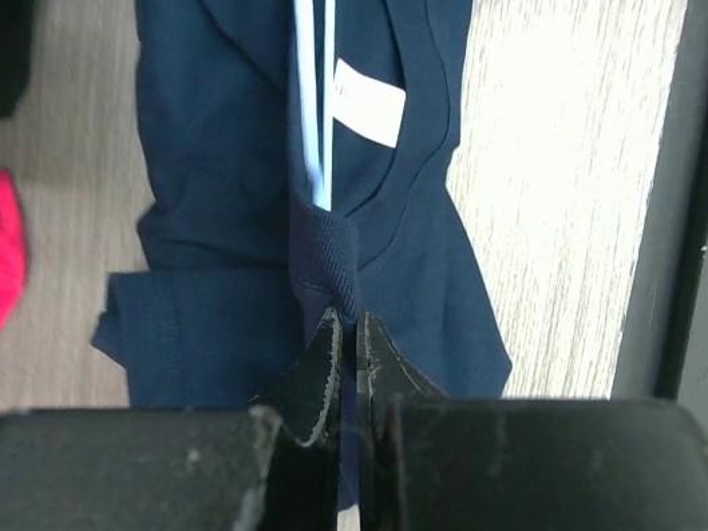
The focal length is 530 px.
How far is the point at (x=38, y=329) from the point at (x=129, y=110) (centimeters)?
Answer:
Around 12.2 cm
Which is closer to the camera if you compare the point at (x=129, y=110) and the point at (x=428, y=224)?
Answer:
The point at (x=428, y=224)
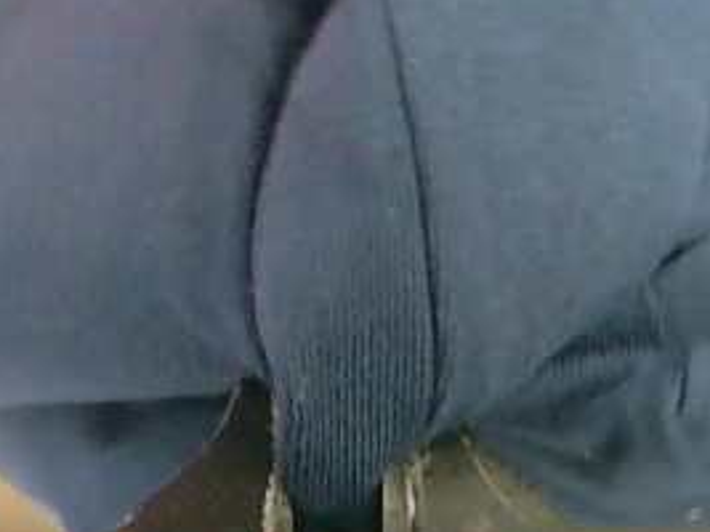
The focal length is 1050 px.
How far is the point at (x=285, y=405) from the point at (x=307, y=480) (centimeters)?
Answer:
Around 0.8 cm
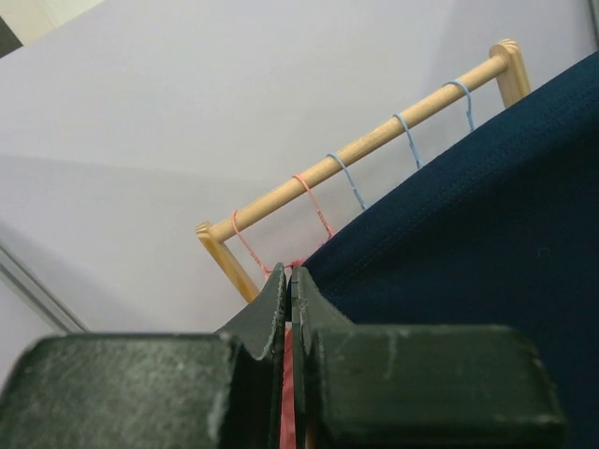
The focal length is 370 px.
How far is the point at (x=158, y=20) from the point at (x=42, y=268) (centimeters)?
Answer:
Around 49.2 cm
